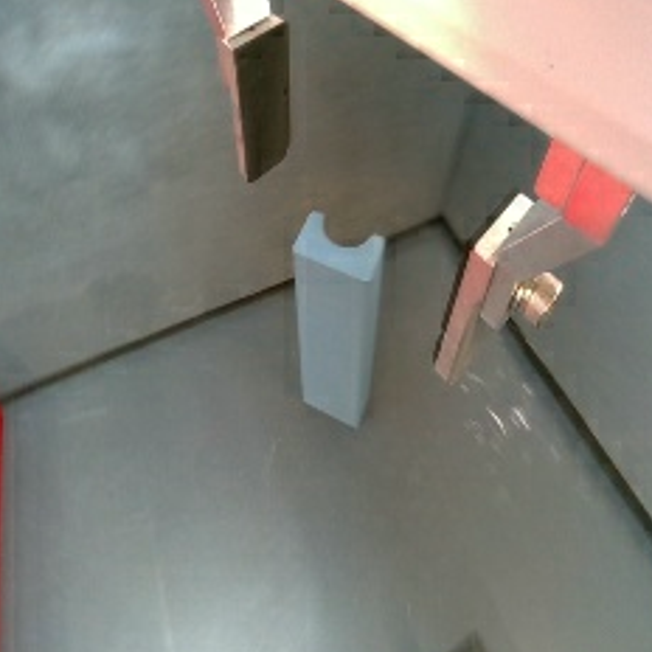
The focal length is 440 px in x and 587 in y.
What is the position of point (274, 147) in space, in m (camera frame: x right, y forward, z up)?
(-0.017, 0.144, 0.044)

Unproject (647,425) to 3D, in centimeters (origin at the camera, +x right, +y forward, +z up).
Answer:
(17.7, 24.2, -4.1)

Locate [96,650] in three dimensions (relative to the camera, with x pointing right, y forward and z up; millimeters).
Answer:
(-115, 215, -122)

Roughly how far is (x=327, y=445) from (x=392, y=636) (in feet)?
0.282

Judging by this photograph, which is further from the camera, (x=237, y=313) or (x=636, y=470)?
(x=237, y=313)

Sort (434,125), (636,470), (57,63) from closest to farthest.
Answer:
(636,470)
(57,63)
(434,125)

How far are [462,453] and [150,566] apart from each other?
0.604 feet

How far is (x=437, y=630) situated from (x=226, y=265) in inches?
8.39

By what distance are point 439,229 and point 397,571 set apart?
0.681ft

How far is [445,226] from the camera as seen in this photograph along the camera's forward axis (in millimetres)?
358

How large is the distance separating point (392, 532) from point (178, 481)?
126mm

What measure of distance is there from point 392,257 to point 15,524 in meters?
0.278

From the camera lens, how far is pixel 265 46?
12.8 centimetres

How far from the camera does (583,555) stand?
23.6 cm

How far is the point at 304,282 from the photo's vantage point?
0.213m

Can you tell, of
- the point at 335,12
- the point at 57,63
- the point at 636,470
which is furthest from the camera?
the point at 335,12

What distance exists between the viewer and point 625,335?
256mm

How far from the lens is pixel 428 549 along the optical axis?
23.8 cm

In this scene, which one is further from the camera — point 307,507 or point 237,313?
point 237,313

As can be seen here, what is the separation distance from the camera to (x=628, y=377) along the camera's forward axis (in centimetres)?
25.1

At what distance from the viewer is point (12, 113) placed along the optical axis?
0.862ft

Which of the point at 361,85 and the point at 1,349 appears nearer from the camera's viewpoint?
the point at 1,349

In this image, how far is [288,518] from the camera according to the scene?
247mm
